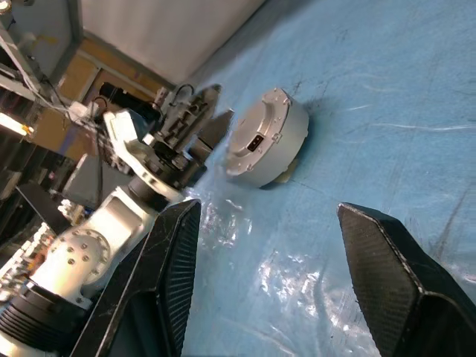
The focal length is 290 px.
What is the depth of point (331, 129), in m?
0.268
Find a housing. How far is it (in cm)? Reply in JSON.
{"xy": [268, 137], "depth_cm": 25.5}
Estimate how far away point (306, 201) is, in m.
0.249
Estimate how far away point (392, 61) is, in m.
0.244
